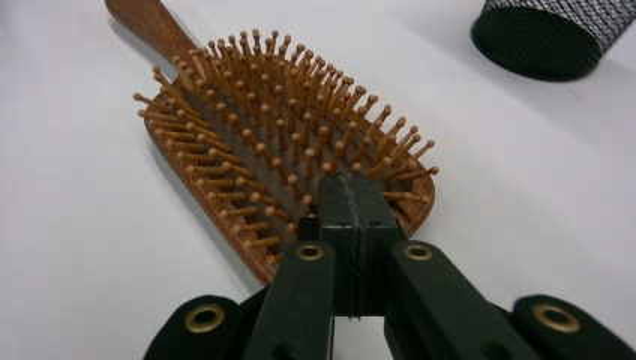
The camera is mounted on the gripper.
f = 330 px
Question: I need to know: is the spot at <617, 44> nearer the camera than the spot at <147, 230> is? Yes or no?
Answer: no

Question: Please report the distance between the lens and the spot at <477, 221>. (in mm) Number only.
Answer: 141

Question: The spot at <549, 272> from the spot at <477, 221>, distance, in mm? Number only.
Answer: 32

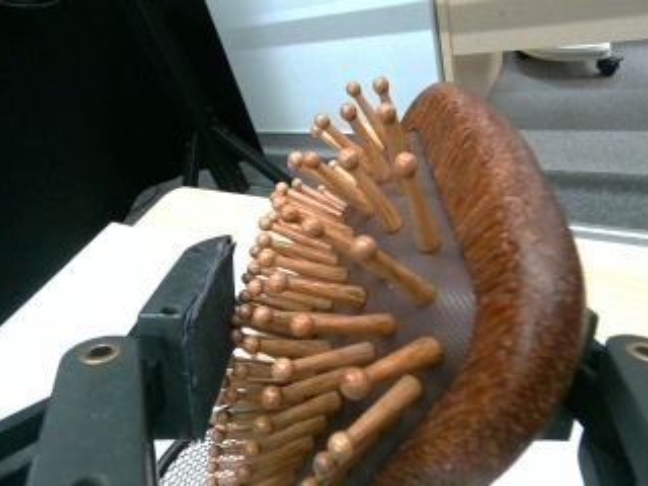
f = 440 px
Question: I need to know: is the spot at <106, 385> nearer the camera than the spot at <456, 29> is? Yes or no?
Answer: yes

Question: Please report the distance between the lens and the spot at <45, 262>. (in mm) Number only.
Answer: 1291

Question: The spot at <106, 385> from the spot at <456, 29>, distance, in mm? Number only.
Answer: 1343

